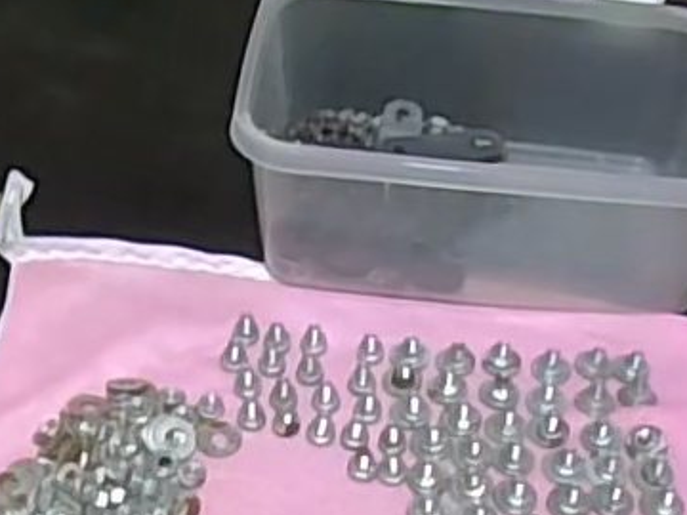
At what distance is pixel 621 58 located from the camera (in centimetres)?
63.5

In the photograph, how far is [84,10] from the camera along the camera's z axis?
74.1 centimetres

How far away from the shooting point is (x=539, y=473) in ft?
1.580

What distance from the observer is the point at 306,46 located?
0.632 m

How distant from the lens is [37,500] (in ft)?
1.494

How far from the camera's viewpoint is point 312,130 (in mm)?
626

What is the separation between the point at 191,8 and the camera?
0.750 metres

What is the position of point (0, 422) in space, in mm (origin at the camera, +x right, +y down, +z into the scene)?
(-143, 70, 490)

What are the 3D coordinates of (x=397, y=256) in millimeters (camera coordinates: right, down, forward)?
(27, 0, 565)

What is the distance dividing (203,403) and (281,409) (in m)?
0.034

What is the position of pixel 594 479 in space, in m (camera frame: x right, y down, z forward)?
(0.107, 0.095, 0.480)

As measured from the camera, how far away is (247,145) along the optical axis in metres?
0.517

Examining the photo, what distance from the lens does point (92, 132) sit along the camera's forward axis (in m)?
0.655
